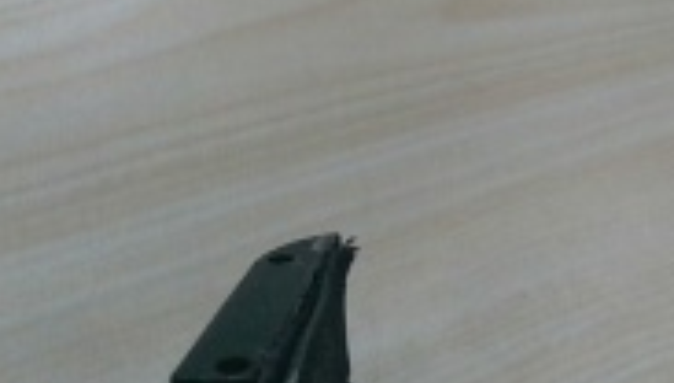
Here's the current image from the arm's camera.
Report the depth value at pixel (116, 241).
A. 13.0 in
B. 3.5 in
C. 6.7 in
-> C.
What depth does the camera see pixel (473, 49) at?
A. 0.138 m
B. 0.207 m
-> B.
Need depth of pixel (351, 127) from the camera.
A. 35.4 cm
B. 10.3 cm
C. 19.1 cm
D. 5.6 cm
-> C.
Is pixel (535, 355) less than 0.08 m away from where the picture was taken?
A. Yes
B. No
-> B.
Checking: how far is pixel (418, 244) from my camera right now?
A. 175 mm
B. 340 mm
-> A.
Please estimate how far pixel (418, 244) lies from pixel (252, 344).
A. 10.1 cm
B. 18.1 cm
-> A.
